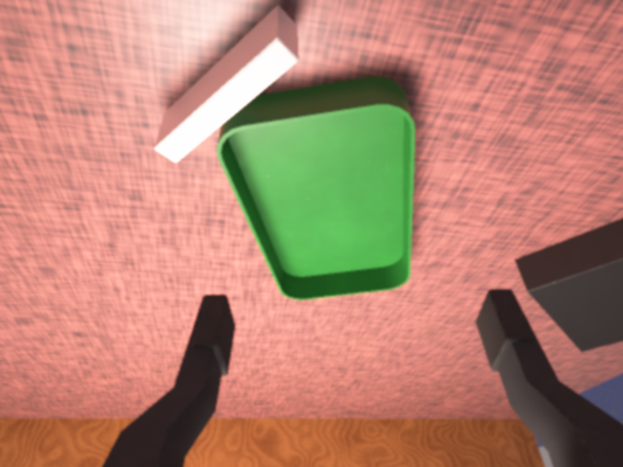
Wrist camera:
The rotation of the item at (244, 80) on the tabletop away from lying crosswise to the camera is 41 degrees.
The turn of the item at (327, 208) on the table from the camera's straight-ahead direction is 8 degrees.
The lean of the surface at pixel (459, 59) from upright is 90 degrees.
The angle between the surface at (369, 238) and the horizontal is 0 degrees.
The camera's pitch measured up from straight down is 53 degrees.
